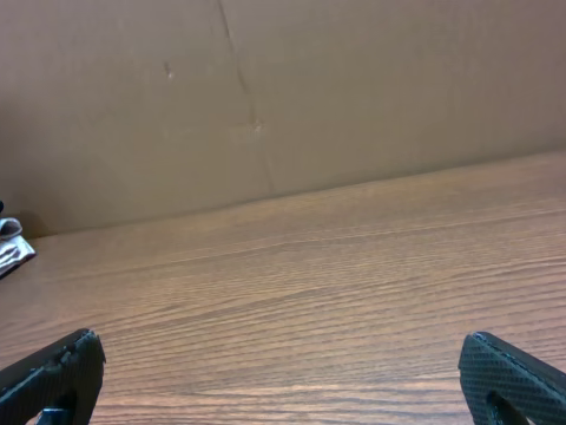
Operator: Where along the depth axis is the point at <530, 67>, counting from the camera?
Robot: 52.3 cm.
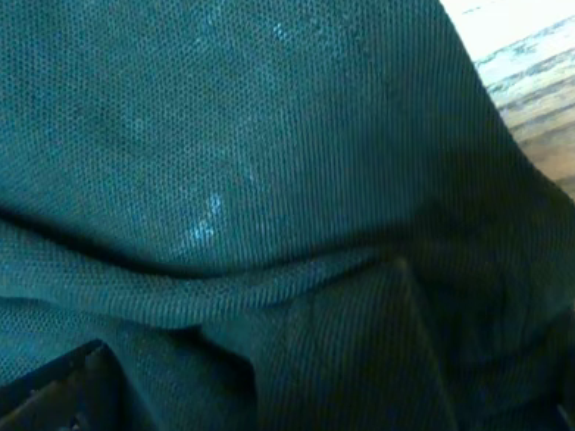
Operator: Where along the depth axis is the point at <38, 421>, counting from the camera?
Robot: 7.8 cm.
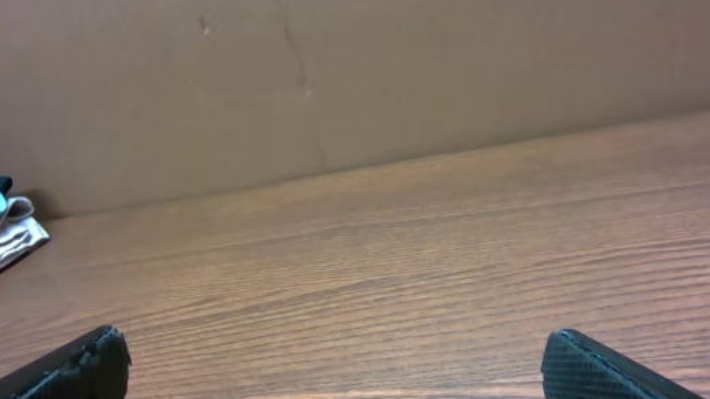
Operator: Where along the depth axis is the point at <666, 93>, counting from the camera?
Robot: 57.8 cm.
